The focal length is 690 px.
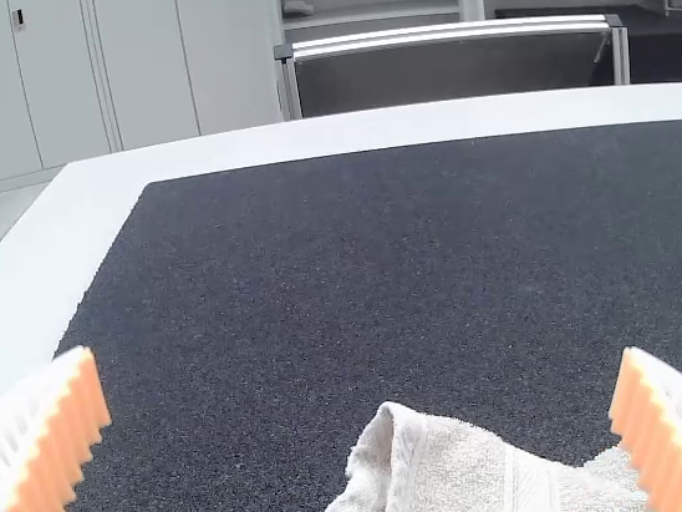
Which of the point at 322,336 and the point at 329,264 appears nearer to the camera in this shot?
the point at 322,336

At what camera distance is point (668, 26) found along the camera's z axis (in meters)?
3.055

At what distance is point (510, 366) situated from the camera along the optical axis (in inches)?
17.34

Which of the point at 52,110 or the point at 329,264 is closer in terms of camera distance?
the point at 329,264

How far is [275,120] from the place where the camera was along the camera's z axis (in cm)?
352.7

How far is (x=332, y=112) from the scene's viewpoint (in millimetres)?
1449

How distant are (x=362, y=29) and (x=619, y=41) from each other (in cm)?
221.5

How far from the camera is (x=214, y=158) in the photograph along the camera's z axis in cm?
95.1

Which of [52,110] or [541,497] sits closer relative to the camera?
[541,497]

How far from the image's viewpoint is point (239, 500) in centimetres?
36.3

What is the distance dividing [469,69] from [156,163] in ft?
2.484

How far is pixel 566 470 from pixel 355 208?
1.451 ft

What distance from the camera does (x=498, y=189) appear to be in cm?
70.7

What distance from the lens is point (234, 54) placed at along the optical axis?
10.990ft

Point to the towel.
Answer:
(468, 483)

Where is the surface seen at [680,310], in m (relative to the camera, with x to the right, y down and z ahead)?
(0.255, 0.041, 0.461)

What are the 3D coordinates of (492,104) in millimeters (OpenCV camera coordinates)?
(237, -239, 1038)

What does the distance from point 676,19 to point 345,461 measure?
12.180ft
